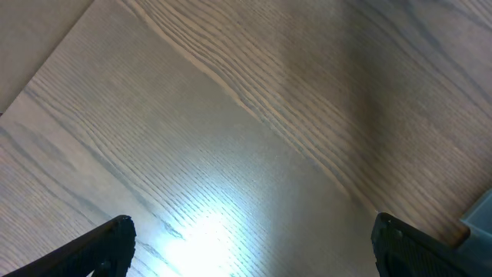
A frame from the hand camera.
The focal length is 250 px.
how far ahead of the gripper tips is the spot at x=480, y=211 along its axis
Give it in centimeters. Answer in JSON.
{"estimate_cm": 17.5}

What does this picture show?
It shows a close view of a mostly bare wood-grain surface, with two black gripper fingers at the bottom and a partly visible bluish object at the right edge.

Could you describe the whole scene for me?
A brown wood-grain surface fills most of the view, with its grain running diagonally and a bright glare near the bottom. Two dark gripper tips poke in from the lower left and lower right. Part of a blue-grey object is visible at the right edge, cut off by the frame.

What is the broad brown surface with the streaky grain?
It looks like a wooden tabletop or similar flat wood-grain surface.

Which way should I jog the tool to line it up with the spot at x=480, y=211, left or right? Answer in JSON.
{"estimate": "right"}

